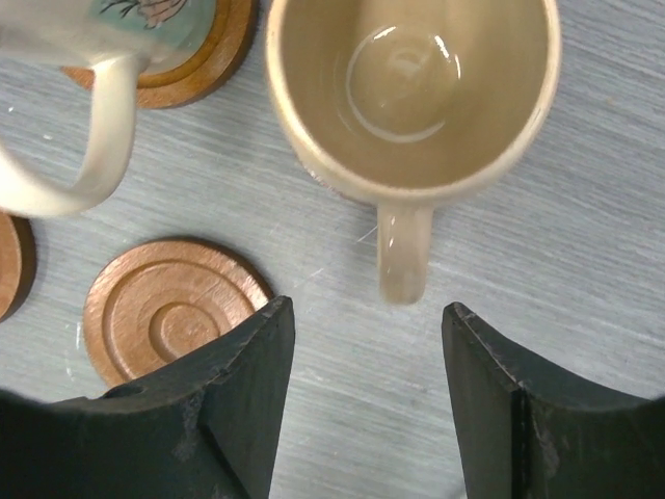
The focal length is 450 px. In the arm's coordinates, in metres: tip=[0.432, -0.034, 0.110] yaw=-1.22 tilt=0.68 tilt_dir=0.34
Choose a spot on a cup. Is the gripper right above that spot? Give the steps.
Cup: pixel (126, 38)
Spot straight below the gripper: (367, 254)
Offset right in the image ~ -0.084 m
Offset up in the image ~ 0.090 m
Image right, in the arm's axes = (cos(yaw), sin(yaw)) = (cos(-1.22), sin(-1.22)) = (0.344, -0.939)
Image up, in the arm's axes = (-sin(yaw), cos(yaw)) = (0.939, 0.344)
Move = offset right * image right + offset up * image up = -0.084 * (0.344, -0.939) + 0.090 * (0.939, 0.344) = (0.056, 0.110) m
Goal = tip + move = (0.432, -0.034) + (0.056, 0.110) = (0.488, 0.076) m
Distance to move = sqrt(0.056**2 + 0.110**2) = 0.123 m
Lined up (within 0.02 m)? 0.123 >= 0.02, so no
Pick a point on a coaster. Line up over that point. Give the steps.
Coaster: pixel (175, 291)
Spot straight below the gripper: (367, 254)
Offset right in the image ~ -0.105 m
Offset up in the image ~ -0.019 m
Image right, in the arm's axes = (cos(yaw), sin(yaw)) = (cos(-1.22), sin(-1.22)) = (0.344, -0.939)
Image up, in the arm's axes = (-sin(yaw), cos(yaw)) = (0.939, 0.344)
Move = offset right * image right + offset up * image up = -0.105 * (0.344, -0.939) + (-0.019) * (0.939, 0.344) = (-0.054, 0.092) m
Goal = tip + move = (0.432, -0.034) + (-0.054, 0.092) = (0.378, 0.058) m
Distance to move = sqrt((-0.054)**2 + 0.092**2) = 0.107 m
Lined up already (within 0.02 m)? 0.107 >= 0.02, so no
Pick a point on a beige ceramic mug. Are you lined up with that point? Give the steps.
Beige ceramic mug: pixel (413, 82)
Spot straight below the gripper: (367, 254)
Offset right in the image ~ 0.022 m
Offset up in the image ~ 0.087 m
Image right, in the arm's axes = (cos(yaw), sin(yaw)) = (cos(-1.22), sin(-1.22)) = (0.344, -0.939)
Image up, in the arm's axes = (-sin(yaw), cos(yaw)) = (0.939, 0.344)
Move = offset right * image right + offset up * image up = 0.022 * (0.344, -0.939) + 0.087 * (0.939, 0.344) = (0.089, 0.009) m
Goal = tip + move = (0.432, -0.034) + (0.089, 0.009) = (0.521, -0.025) m
Distance to move = sqrt(0.089**2 + 0.009**2) = 0.089 m
Lined up (within 0.02 m)? 0.089 >= 0.02, so no
